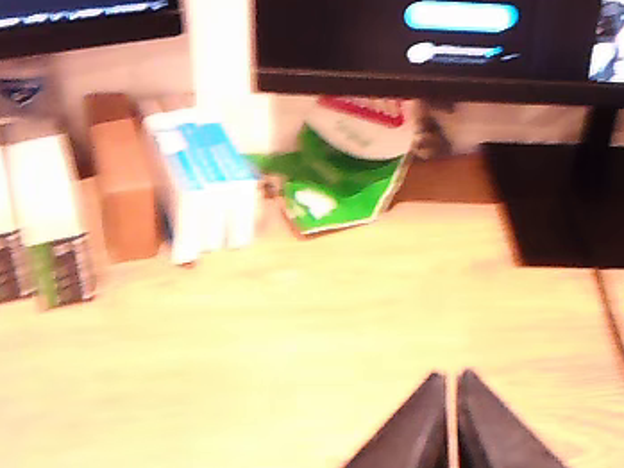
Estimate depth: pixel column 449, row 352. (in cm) 48.1cm
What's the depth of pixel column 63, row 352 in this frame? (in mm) 484mm
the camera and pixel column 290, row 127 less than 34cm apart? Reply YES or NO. NO
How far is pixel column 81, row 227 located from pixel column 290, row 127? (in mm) 215mm
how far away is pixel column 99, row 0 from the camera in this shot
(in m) 0.533m
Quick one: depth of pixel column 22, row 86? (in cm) 61.7cm
